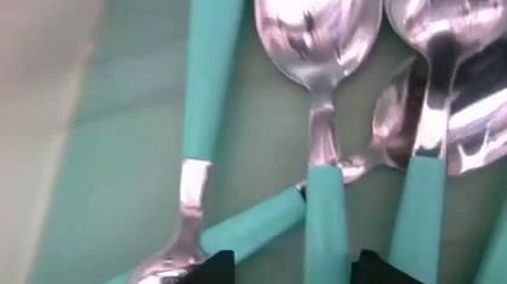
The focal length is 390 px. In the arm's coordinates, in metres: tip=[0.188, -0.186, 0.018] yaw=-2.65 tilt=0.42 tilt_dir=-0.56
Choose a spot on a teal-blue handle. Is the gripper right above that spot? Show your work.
Teal-blue handle: at (503, 283)
Spot straight below the gripper: (295, 266)
Error right in the image ≈ 0.056 m
Error up in the image ≈ -0.004 m
Image right, in the arm's axes = (cos(yaw), sin(yaw)) = (cos(-2.65), sin(-2.65)) = (-0.882, -0.472)
Image up, in the arm's axes = (-sin(yaw), cos(yaw)) = (0.472, -0.882)
Move = error right * image right + error up * image up = 0.056 * (-0.882, -0.472) + (-0.004) * (0.472, -0.882) = (-0.051, -0.023) m
Target = tip + move = (0.188, -0.186) + (-0.051, -0.023) = (0.137, -0.209) m
Distance to move = sqrt((-0.051)^2 + (-0.023)^2) = 0.056 m
Lined up (within 0.02 m)? 0.056 >= 0.02, so no
